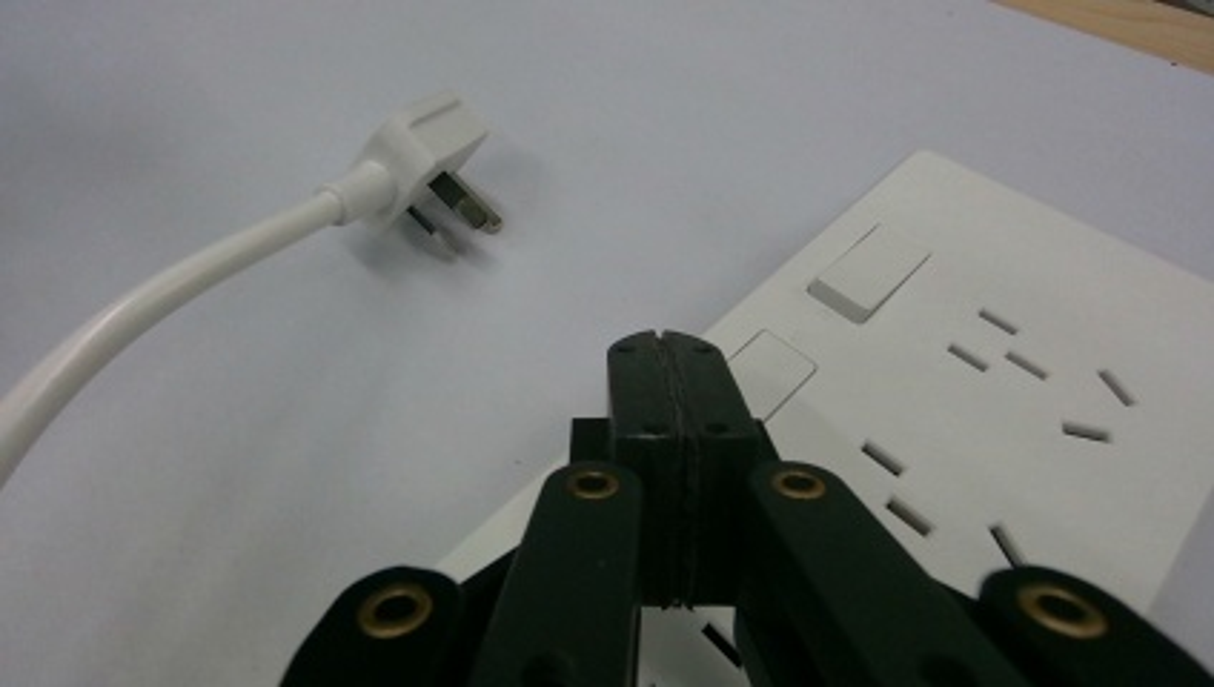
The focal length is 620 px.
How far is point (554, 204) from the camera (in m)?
0.192
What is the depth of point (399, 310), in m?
0.169
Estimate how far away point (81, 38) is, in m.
0.266
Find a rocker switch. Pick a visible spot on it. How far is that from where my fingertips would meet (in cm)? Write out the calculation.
Where the fingertips would meet: pixel (655, 379), depth ≈ 11.2 cm
Rocker switch: pixel (765, 376), depth ≈ 12.1 cm
Forward = object depth - fingertip depth = 12.1 - 11.2 = 0.9 cm
Right of the fingertips ≈ 2.2 cm
Down from the fingertips ≈ 0.0 cm
Straight-line distance = sqrt(forward^2 + right^2 + down^2) = sqrt(0.9^2 + 2.2^2 + 0.0^2) = 2.4 cm
